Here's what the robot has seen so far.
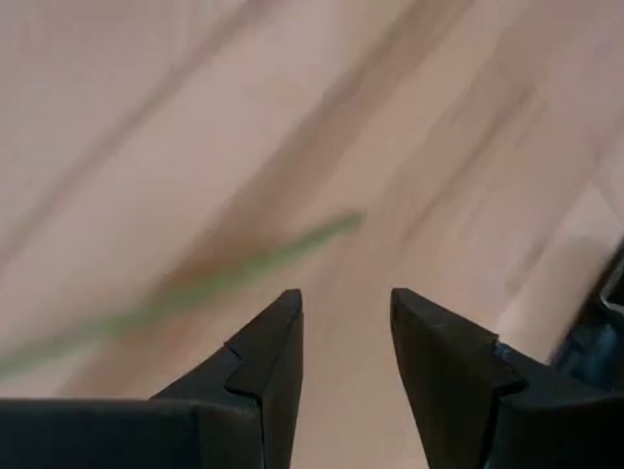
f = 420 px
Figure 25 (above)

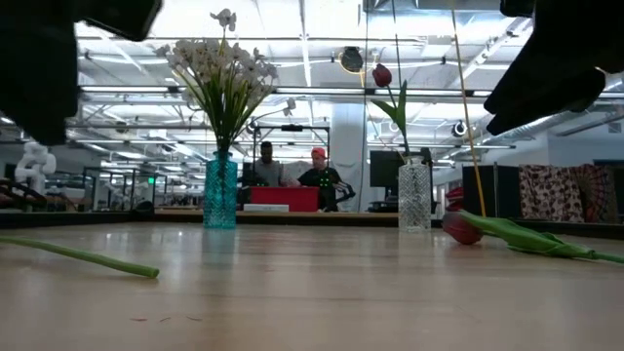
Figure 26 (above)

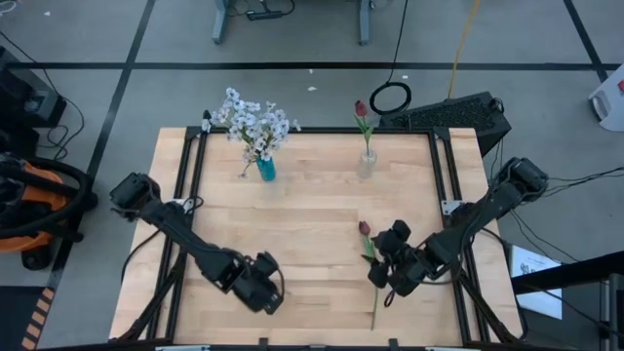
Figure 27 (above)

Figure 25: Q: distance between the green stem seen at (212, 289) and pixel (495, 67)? ~17.3 centimeters.
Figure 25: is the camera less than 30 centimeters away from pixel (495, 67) Yes.
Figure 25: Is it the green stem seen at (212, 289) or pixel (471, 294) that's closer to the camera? The green stem seen at (212, 289).
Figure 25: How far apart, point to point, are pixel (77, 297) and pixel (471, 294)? ~17.5 centimeters.
